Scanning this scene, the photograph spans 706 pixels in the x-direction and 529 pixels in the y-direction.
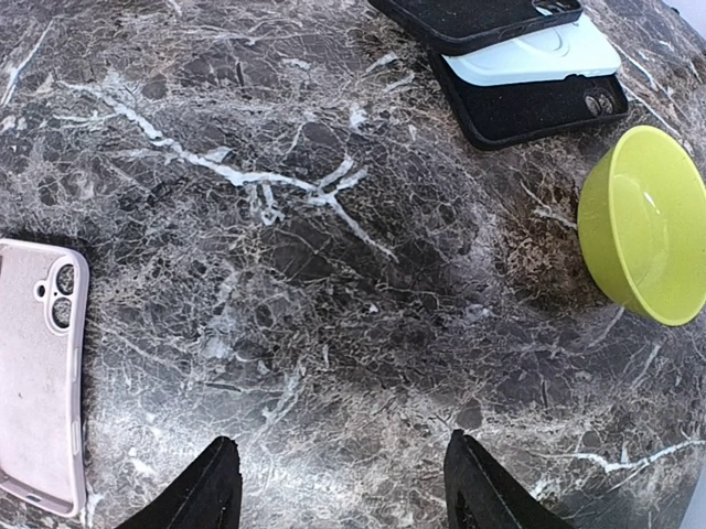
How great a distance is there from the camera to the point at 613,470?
0.191m

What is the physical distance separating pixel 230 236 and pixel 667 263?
266 millimetres

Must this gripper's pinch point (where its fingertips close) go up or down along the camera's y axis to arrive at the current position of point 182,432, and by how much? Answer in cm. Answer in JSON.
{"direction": "down", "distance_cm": 3.1}

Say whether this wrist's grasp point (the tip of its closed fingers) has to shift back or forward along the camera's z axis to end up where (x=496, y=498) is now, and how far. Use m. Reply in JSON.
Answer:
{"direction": "back", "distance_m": 0.031}

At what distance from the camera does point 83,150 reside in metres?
0.170

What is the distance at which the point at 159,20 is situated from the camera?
18.2 centimetres

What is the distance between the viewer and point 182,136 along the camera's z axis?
0.178 meters

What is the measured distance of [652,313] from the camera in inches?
5.71

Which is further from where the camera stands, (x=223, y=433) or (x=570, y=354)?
(x=570, y=354)

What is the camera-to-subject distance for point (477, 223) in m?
0.192

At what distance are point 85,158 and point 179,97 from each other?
0.205 ft

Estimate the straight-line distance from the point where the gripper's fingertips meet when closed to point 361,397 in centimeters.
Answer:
8.4

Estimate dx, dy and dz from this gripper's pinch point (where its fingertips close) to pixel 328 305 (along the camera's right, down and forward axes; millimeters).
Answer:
(-7, -33, 85)

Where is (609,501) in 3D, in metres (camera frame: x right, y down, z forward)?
(0.193, 0.171, 0.189)

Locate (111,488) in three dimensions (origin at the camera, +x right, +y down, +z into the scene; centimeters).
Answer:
(-12.5, 12.1, 15.4)

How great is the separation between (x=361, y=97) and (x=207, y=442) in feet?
0.643

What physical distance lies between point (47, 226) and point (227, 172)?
0.359 feet

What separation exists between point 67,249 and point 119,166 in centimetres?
5.1

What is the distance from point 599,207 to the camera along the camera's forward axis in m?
0.157

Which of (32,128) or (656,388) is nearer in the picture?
(32,128)

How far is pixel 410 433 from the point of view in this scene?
17.8cm

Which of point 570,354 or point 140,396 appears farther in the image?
point 570,354

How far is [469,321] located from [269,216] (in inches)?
4.47

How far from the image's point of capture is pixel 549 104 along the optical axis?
200 millimetres

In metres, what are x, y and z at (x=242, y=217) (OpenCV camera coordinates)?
(-0.049, -0.023, 0.178)
